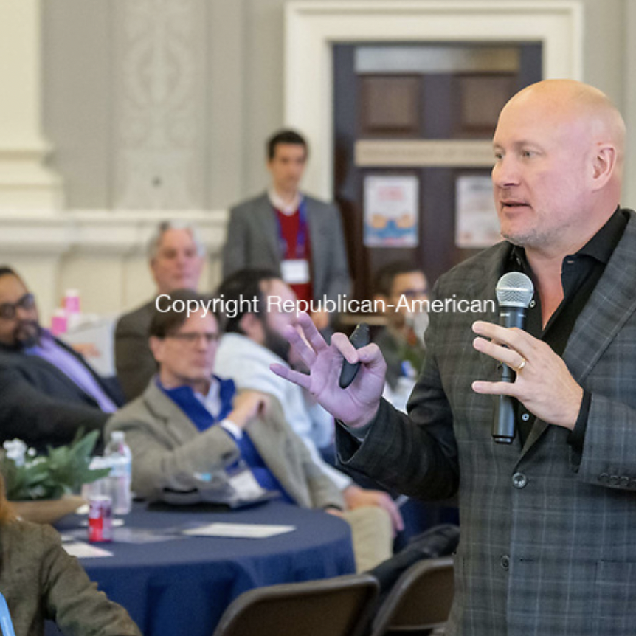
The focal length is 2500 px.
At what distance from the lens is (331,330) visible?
43.5 feet

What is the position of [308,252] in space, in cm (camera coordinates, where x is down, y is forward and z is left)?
(-38, 1470, 5)

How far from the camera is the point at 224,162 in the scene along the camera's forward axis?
15509 mm

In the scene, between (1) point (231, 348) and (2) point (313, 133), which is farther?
(2) point (313, 133)

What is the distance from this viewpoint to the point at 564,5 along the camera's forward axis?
15.4 m

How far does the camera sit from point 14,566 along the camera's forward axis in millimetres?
4528

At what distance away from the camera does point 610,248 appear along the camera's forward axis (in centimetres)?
367

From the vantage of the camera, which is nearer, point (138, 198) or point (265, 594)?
point (265, 594)

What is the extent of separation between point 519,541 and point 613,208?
0.55 meters

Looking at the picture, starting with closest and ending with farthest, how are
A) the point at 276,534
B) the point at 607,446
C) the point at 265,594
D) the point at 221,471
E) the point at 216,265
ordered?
the point at 607,446 < the point at 265,594 < the point at 276,534 < the point at 221,471 < the point at 216,265

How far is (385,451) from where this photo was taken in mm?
3748

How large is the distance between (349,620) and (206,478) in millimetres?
1730

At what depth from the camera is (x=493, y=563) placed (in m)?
3.58

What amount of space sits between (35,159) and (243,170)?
1.34m

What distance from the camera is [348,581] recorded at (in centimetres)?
583

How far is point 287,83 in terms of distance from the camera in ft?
50.5

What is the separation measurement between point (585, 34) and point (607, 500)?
40.4ft

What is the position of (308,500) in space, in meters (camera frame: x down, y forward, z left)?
(0.65, 8.87, 0.04)

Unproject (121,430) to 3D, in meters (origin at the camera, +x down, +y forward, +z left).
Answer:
(0.36, 8.06, 0.64)

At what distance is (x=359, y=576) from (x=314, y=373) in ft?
7.69

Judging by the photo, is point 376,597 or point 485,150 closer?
point 376,597

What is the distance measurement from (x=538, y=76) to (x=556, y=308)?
40.0 ft

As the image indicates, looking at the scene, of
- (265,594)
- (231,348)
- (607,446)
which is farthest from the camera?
(231,348)
